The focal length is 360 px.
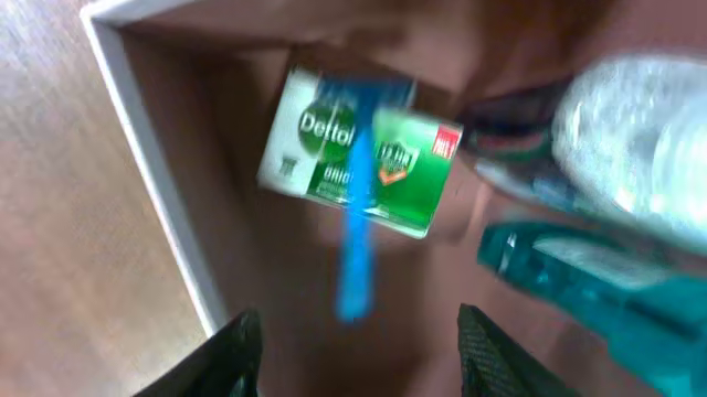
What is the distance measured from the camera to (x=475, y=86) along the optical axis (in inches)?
7.68

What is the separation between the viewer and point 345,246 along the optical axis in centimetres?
20.2

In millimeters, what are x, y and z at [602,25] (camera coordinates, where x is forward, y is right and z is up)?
(196, 140, 95)

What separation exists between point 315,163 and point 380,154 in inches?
1.21

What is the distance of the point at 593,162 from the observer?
0.101 m

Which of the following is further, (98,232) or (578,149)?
(98,232)

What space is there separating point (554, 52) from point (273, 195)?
0.172 meters

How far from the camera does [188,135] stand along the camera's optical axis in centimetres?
14.0

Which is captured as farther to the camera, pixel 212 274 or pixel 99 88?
pixel 99 88

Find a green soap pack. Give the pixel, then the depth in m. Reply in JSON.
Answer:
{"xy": [386, 165], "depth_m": 0.169}

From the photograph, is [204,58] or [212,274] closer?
[212,274]

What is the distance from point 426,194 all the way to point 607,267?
3.03 inches

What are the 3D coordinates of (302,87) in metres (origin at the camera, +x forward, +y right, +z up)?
(0.162, -0.022, 0.050)

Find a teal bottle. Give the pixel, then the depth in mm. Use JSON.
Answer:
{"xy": [598, 280], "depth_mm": 118}

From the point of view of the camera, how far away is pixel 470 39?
191 millimetres

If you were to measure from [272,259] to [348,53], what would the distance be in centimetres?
11.9

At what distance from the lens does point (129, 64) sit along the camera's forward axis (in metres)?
0.103

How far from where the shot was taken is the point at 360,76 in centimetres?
19.0

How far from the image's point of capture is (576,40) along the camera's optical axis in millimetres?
195
